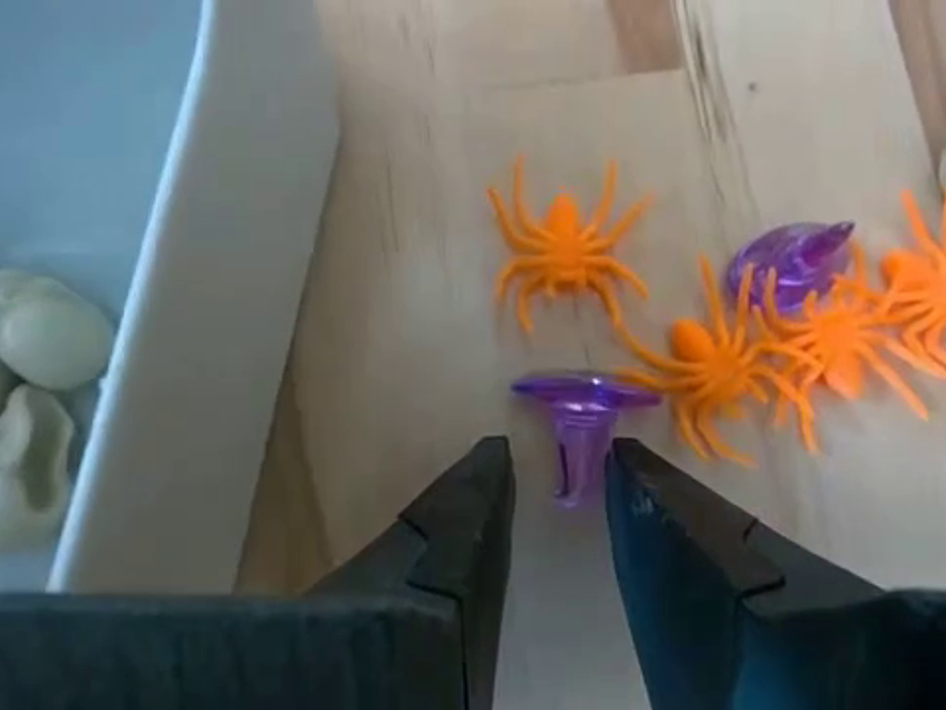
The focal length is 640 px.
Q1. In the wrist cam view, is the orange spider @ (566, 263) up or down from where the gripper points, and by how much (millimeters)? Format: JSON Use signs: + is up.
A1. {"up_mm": 32}

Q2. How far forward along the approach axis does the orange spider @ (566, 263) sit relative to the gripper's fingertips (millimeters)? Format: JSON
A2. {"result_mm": 17}

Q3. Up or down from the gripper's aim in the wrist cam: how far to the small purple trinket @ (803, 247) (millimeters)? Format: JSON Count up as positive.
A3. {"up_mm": 35}

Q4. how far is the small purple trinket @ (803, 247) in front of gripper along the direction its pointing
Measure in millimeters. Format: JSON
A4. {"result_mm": 18}

